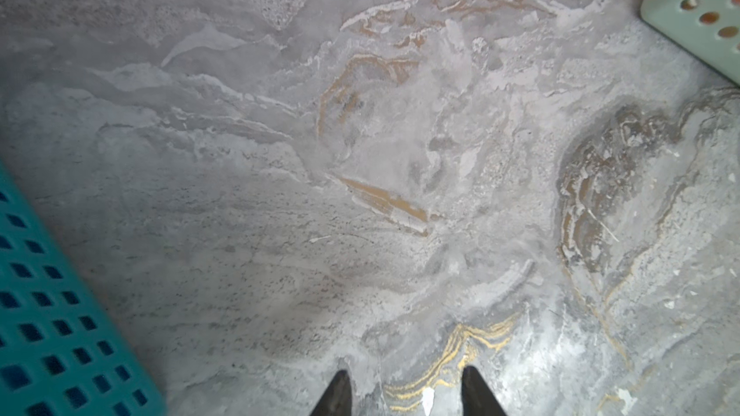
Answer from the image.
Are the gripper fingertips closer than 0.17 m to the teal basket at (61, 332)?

Yes

